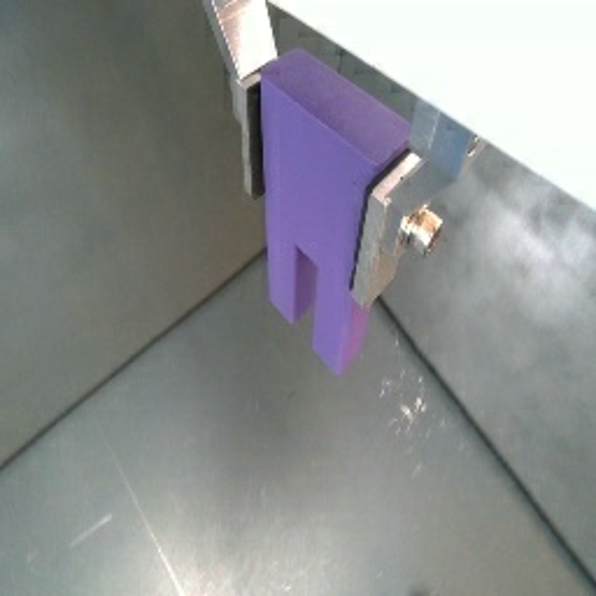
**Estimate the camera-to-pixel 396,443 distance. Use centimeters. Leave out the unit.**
31.8

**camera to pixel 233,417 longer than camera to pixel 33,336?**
Yes.

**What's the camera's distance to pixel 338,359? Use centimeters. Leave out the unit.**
18.3

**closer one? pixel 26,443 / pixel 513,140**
pixel 513,140

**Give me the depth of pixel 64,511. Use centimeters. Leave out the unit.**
26.3

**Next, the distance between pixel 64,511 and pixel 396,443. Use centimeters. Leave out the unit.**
26.5

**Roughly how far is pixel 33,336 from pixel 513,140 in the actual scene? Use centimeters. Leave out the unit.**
29.7

